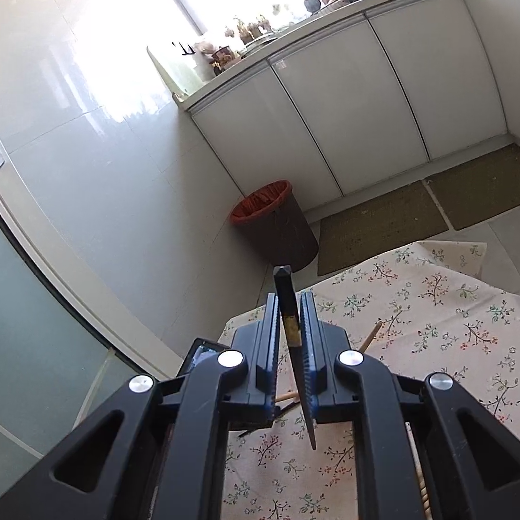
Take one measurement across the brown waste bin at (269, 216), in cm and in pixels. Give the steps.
Actual size ≈ 22.3 cm
Edges: (250, 242), (304, 217)
Size in pixels = √((304 − 250)² + (242 − 217)²) = 60 px
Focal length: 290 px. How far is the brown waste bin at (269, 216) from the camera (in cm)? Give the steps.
Depth = focal length × actual size / size in pixels = 290 × 22.3 / 60 = 107.8 cm
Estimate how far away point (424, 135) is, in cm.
101.5
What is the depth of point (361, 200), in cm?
124.1
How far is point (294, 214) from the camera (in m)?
1.057
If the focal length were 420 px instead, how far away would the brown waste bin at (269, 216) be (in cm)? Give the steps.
Depth = focal length × actual size / size in pixels = 420 × 22.3 / 60 = 156.1 cm
